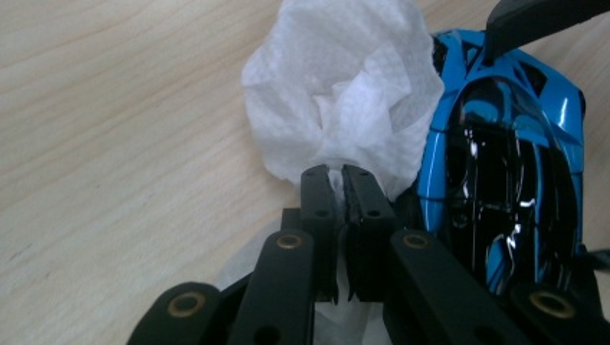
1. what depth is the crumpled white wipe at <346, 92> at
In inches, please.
Approximately 3.8 in
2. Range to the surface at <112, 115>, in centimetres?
Approximately 11.5 cm
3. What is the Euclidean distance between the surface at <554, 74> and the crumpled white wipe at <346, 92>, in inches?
Approximately 3.8 in
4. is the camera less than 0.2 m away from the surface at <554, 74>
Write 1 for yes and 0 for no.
1
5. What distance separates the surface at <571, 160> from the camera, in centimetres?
Approximately 11.3 cm
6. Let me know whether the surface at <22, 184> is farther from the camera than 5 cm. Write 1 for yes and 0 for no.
1
